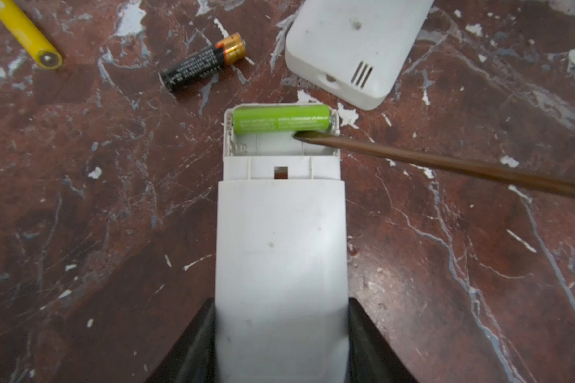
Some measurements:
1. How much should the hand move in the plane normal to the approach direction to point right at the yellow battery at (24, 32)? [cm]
Left by 12.4 cm, up by 10.3 cm
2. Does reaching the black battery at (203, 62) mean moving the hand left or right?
Left
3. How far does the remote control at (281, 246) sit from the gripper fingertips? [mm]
Approx. 31 mm
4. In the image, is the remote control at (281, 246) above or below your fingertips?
Above
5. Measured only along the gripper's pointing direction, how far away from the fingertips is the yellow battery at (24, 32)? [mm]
Approx. 66 mm
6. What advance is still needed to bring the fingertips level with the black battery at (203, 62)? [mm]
Approx. 56 mm
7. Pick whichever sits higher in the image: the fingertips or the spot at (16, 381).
The fingertips
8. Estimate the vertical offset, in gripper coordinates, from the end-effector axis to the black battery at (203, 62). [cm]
Up by 9.1 cm
